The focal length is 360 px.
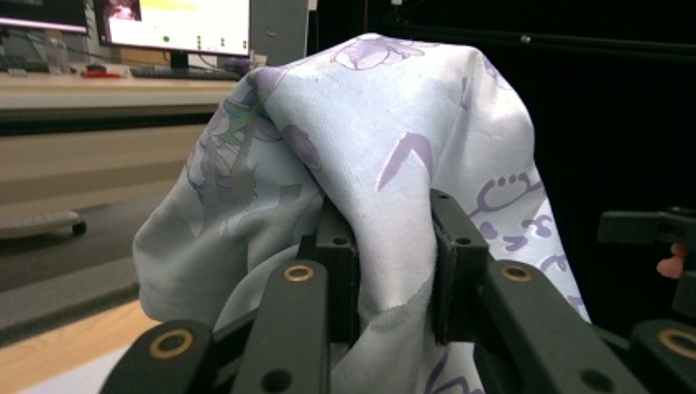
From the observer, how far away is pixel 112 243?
1597 millimetres

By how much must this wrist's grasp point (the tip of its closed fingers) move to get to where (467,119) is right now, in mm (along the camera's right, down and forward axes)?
(33, -35, 13)

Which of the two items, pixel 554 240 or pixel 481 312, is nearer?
pixel 481 312

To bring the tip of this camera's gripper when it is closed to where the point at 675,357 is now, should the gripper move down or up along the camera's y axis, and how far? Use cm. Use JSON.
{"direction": "down", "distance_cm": 1.8}

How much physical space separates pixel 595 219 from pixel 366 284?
104.3cm

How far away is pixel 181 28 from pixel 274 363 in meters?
1.861

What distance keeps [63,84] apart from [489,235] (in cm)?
137.5

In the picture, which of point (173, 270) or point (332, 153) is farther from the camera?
point (173, 270)

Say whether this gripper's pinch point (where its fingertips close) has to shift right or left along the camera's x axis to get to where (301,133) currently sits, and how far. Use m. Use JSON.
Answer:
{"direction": "left", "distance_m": 0.022}

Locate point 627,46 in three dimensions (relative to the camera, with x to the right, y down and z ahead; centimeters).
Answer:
(62.8, -33.8, 79.4)

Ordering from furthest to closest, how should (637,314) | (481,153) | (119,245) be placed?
(119,245)
(637,314)
(481,153)

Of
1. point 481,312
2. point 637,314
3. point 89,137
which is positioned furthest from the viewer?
point 89,137

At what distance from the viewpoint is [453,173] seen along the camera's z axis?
127mm

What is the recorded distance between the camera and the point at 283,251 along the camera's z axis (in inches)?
4.19

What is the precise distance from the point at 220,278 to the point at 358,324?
0.218 ft

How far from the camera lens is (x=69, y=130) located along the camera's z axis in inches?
34.24

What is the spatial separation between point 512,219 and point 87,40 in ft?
6.002

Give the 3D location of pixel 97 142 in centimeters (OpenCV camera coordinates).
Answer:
(-85.9, -18.9, 121.0)

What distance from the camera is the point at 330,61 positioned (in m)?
0.110

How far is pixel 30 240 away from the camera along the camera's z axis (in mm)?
1548

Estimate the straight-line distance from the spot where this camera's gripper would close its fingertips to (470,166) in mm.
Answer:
41

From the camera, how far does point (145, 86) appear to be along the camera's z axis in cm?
122.0

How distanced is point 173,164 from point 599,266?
1.474m

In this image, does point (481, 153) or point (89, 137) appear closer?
point (481, 153)

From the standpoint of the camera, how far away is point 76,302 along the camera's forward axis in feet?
4.089

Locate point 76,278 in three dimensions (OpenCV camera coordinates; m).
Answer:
(-1.049, 0.313, 1.362)

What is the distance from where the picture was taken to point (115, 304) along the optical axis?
4.145 ft
